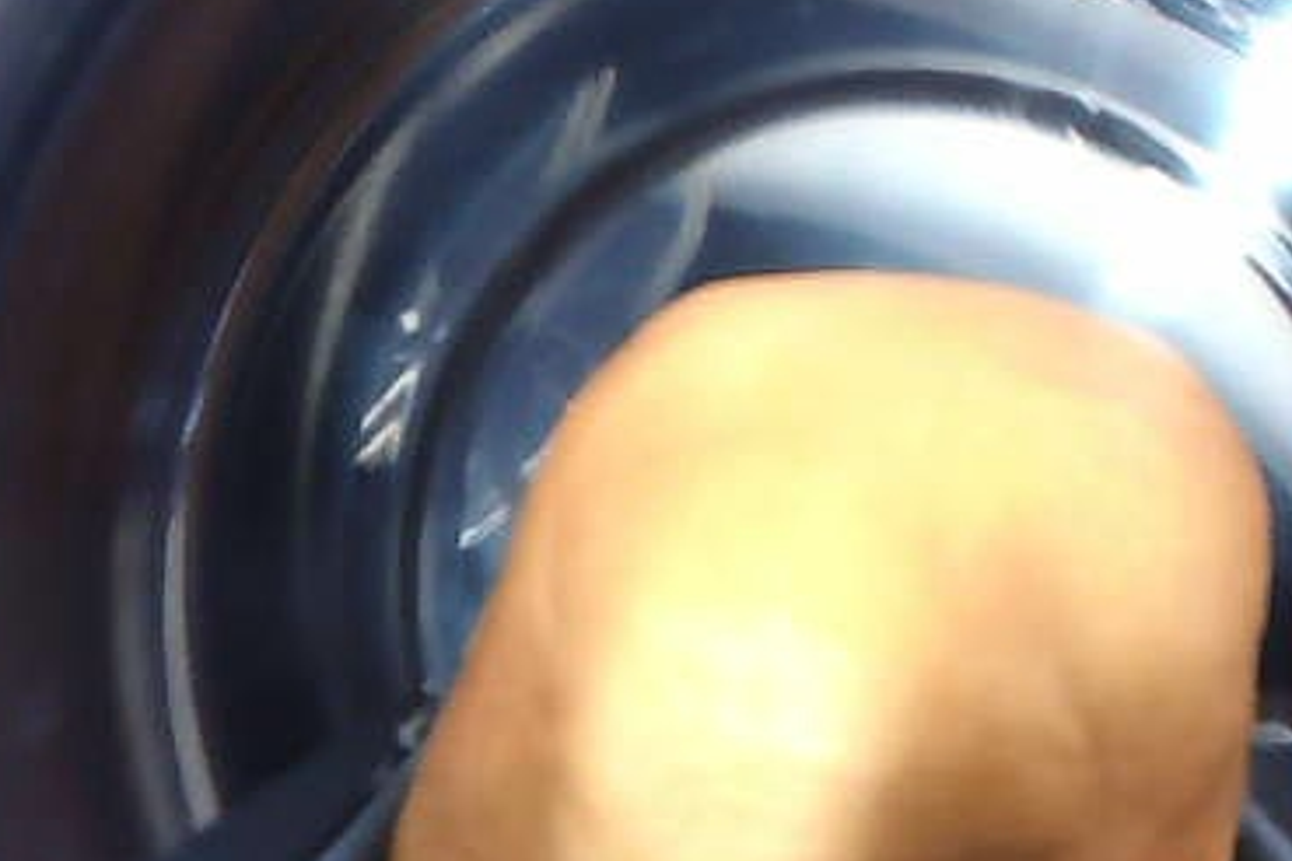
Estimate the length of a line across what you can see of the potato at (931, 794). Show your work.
True size: about 4.8 cm
Edge pixels: (424, 746), (1236, 824)
Size in pixels = sqrt((1236 - 424)^2 + (824 - 746)^2) = 816 px
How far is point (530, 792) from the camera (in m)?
0.085
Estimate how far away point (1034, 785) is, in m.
0.084
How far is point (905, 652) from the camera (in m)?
0.084
